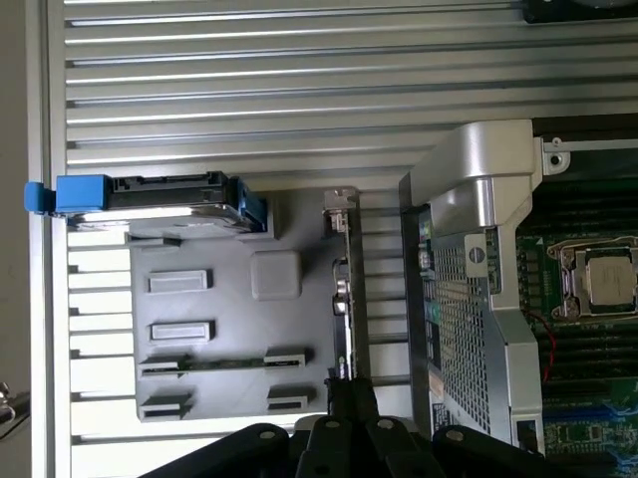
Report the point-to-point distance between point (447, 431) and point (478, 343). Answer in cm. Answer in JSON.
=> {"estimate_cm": 14.9}
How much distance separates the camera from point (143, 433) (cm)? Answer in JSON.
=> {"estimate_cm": 36.8}
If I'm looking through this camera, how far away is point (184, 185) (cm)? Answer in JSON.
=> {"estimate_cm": 22.0}
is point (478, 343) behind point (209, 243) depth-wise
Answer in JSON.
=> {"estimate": false}
